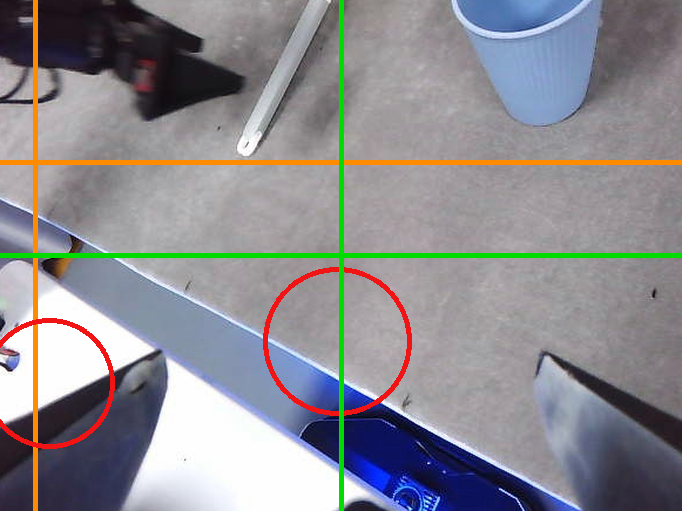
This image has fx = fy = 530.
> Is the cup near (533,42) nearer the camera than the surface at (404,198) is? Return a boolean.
true
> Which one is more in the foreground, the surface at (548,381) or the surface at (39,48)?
the surface at (548,381)
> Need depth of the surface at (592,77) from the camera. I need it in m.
0.369 m
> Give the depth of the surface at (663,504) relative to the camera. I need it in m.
0.087 m
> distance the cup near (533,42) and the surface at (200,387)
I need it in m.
0.332 m
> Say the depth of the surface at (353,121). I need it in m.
0.445 m
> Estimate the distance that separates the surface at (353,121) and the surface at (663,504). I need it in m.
0.393 m
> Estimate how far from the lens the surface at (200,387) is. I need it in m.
0.416 m
